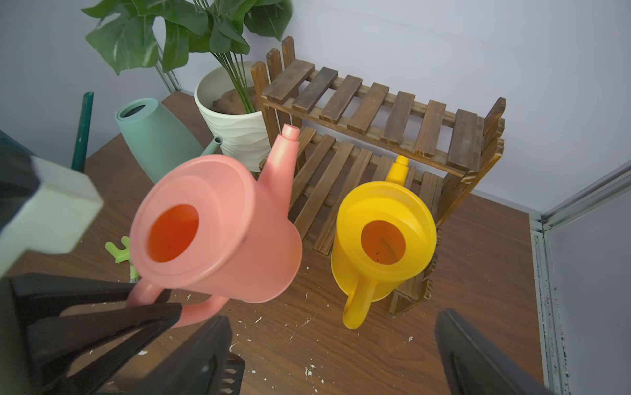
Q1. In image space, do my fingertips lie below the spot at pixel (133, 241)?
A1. Yes.

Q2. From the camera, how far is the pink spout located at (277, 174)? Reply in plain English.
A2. It's roughly 0.203 m from the lens.

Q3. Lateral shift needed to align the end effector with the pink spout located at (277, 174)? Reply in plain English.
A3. Best guess: 0.047 m left.

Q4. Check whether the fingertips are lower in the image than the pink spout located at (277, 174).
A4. Yes.

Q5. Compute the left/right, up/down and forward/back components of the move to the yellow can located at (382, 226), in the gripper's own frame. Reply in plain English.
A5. The gripper should go 0.054 m right, 0.033 m down and 0.123 m forward.

